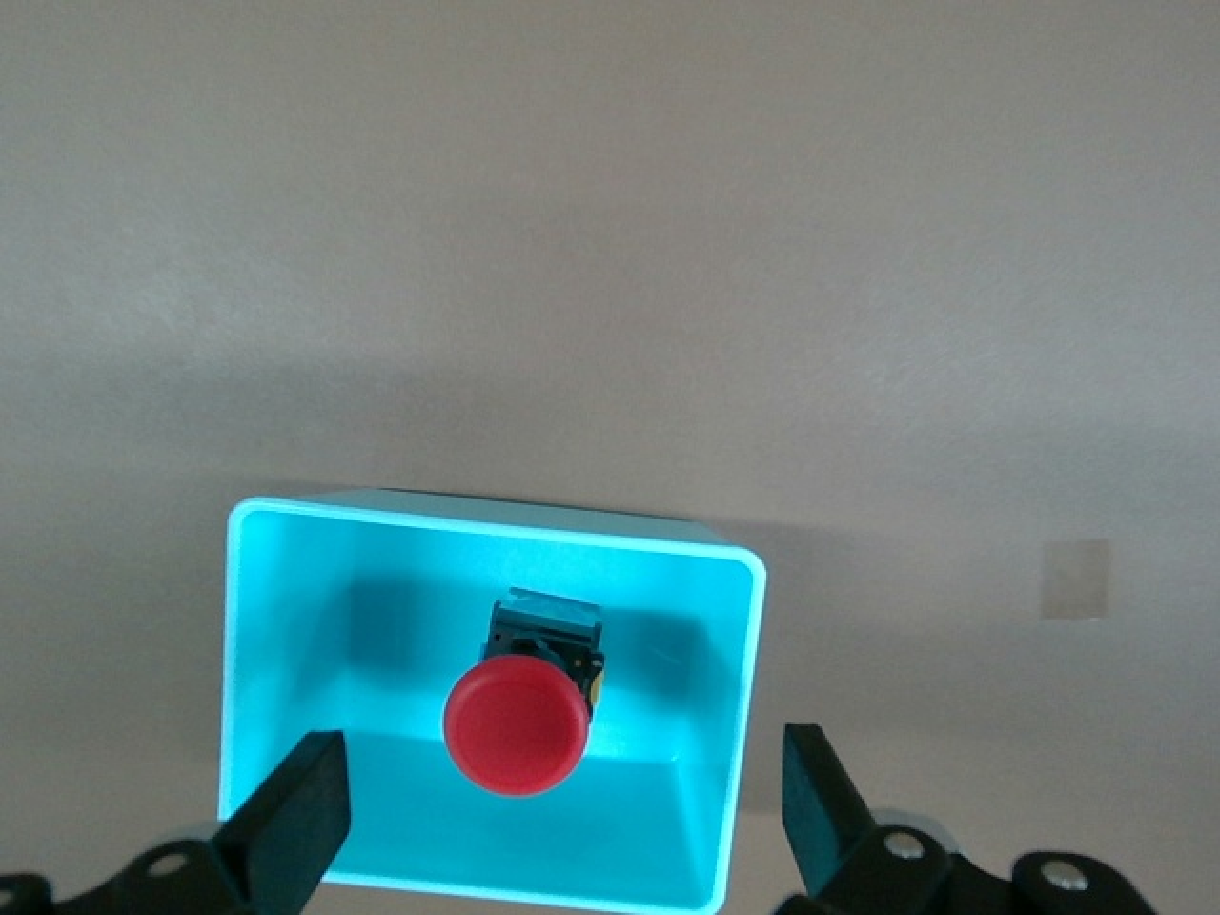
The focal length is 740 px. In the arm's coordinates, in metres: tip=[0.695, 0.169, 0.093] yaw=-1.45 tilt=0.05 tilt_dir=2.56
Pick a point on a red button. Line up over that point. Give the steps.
Red button: pixel (515, 713)
Going straight down, the gripper lands at: (579, 692)
Offset right in the image ~ -0.017 m
Offset up in the image ~ -0.004 m
Image right, in the arm's axes = (cos(yaw), sin(yaw)) = (cos(-1.45), sin(-1.45)) = (0.121, -0.993)
Image up, in the arm's axes = (-sin(yaw), cos(yaw)) = (0.993, 0.121)
Move = offset right * image right + offset up * image up = -0.017 * (0.121, -0.993) + (-0.004) * (0.993, 0.121) = (-0.006, 0.016) m
Goal = tip + move = (0.695, 0.169) + (-0.006, 0.016) = (0.689, 0.185) m
Distance to move = sqrt((-0.006)**2 + 0.016**2) = 0.017 m
Lined up to begin with (within 0.02 m)? 0.017 < 0.02, so yes
